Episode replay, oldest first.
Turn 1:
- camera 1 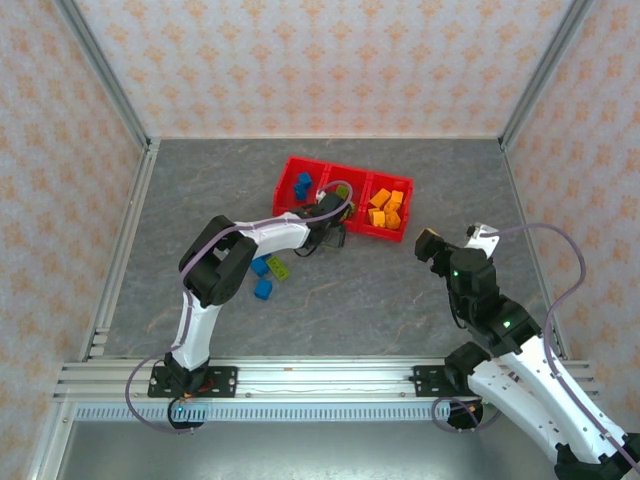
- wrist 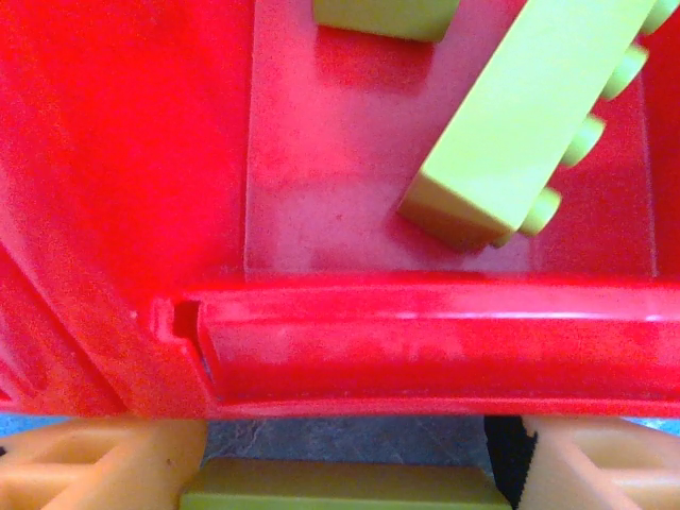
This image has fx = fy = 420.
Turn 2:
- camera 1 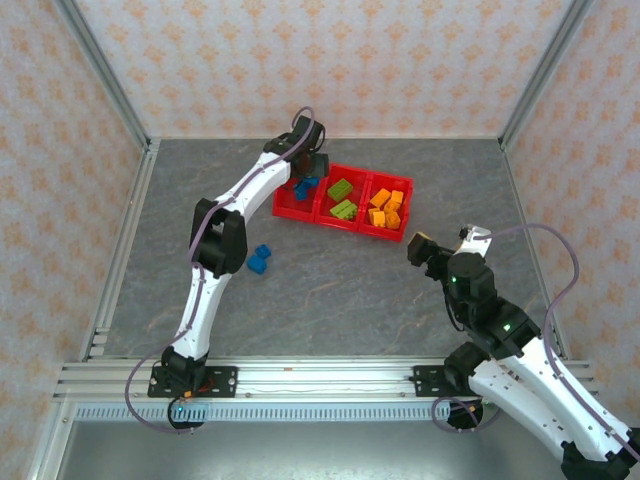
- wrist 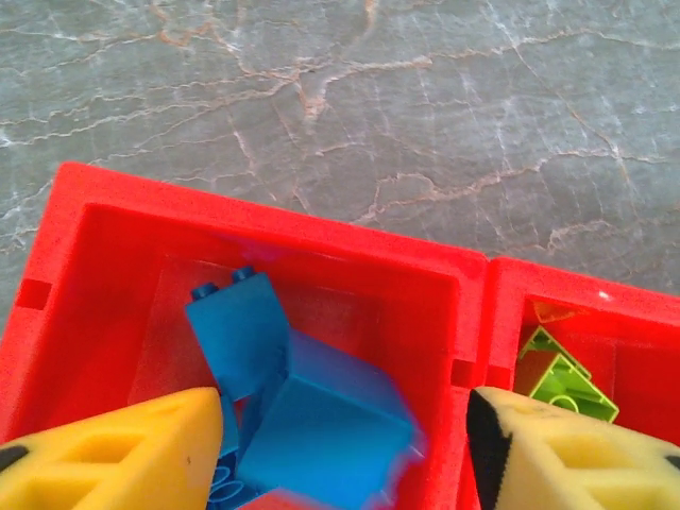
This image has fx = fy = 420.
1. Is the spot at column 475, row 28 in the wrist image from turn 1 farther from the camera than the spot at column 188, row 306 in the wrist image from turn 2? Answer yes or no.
no
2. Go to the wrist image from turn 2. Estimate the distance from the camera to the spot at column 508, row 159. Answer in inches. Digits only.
8.4
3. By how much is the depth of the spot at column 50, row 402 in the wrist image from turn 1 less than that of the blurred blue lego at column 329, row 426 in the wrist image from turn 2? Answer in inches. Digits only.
1.9
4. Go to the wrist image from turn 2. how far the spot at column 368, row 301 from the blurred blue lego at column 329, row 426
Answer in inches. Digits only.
3.4
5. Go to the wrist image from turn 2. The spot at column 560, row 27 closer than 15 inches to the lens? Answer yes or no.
yes
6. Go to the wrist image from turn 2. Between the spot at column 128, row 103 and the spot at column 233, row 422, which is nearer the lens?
spot at column 233, row 422
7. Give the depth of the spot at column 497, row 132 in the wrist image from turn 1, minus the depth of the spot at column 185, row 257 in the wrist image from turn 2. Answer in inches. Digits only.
-4.3
